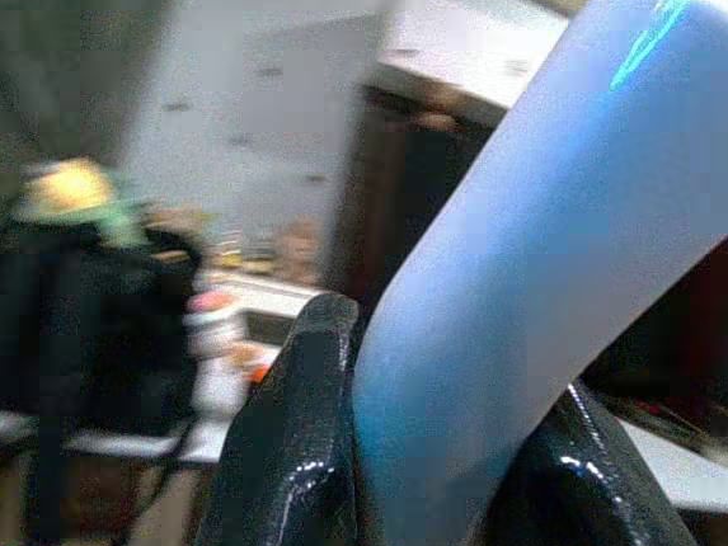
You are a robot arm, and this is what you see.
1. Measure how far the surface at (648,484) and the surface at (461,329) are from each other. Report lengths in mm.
27 millimetres
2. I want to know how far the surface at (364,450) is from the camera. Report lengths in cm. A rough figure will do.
6 centimetres
